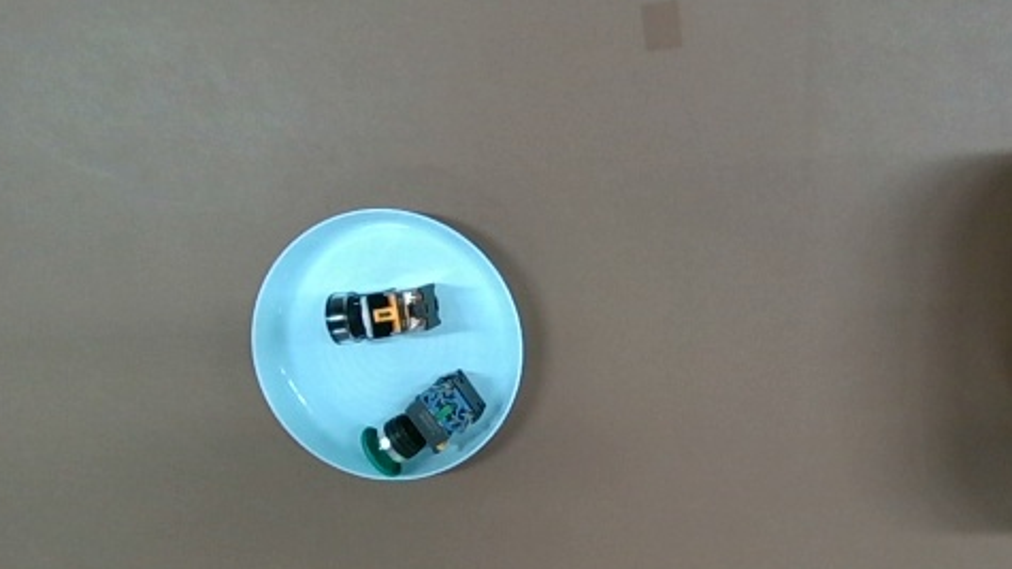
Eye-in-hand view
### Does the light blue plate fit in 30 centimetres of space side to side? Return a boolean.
True

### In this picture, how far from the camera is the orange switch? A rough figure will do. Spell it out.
Fifty-three centimetres.

